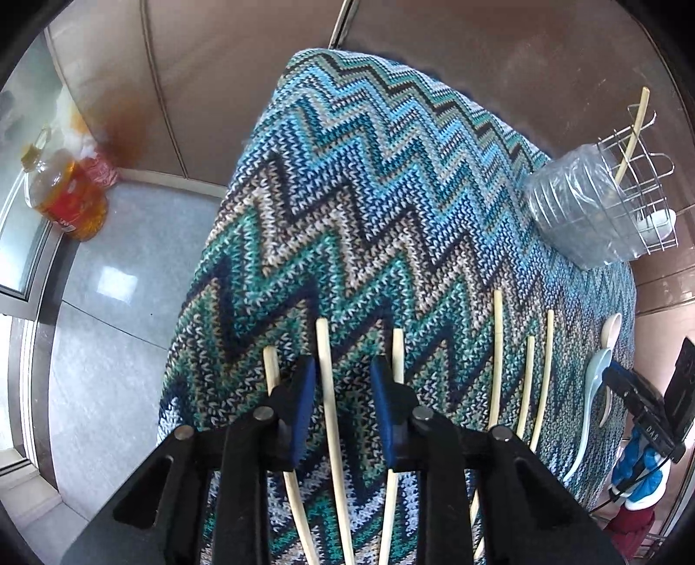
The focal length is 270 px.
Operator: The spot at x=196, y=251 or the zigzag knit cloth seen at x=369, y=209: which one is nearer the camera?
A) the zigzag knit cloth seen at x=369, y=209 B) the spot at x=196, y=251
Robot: A) the zigzag knit cloth seen at x=369, y=209
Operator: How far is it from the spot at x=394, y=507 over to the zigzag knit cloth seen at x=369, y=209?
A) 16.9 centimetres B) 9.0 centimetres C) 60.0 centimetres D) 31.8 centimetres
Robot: A) 16.9 centimetres
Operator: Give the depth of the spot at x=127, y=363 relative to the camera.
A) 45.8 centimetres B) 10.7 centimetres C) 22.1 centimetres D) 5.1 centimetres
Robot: A) 45.8 centimetres
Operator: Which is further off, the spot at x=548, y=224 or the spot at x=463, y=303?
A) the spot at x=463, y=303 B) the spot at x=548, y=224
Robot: B) the spot at x=548, y=224
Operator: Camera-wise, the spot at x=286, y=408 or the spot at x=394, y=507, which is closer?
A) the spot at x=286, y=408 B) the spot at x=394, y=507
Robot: A) the spot at x=286, y=408
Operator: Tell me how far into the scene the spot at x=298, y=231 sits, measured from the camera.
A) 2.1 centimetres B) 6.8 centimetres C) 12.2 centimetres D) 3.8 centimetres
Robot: C) 12.2 centimetres
